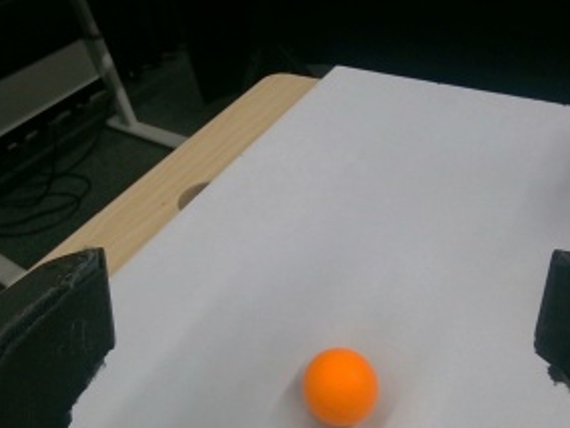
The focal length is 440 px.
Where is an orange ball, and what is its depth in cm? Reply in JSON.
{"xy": [340, 380], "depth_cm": 22.2}
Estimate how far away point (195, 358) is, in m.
0.284
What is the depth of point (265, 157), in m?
0.424
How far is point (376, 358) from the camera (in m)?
0.269
